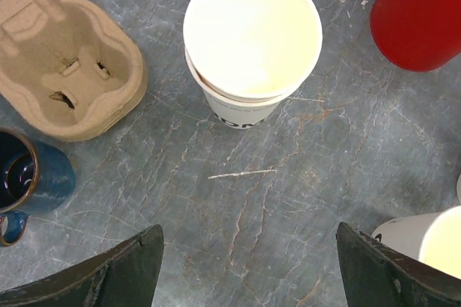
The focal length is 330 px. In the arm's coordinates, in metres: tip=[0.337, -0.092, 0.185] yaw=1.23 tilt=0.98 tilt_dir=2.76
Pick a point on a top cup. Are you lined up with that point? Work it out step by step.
Top cup: at (253, 41)
Where the gripper would land if lowered straight down: (241, 227)
Gap right in the picture ≈ 0.005 m
Gap up in the picture ≈ 0.124 m
Picture right, in the arm's axes = (cos(yaw), sin(yaw)) = (cos(1.23), sin(1.23)) = (0.334, 0.942)
Picture up, in the arm's axes = (-sin(yaw), cos(yaw)) = (-0.942, 0.334)
Move = gap right · picture right + gap up · picture up = 0.005 · (0.334, 0.942) + 0.124 · (-0.942, 0.334) = (-0.115, 0.046) m
Goal = tip + move = (0.337, -0.092) + (-0.115, 0.046) = (0.222, -0.046) m
Length of the move = √((-0.115)² + 0.046²) = 0.124 m
Lined up (within 0.02 m)? 0.124 ≥ 0.02, so no
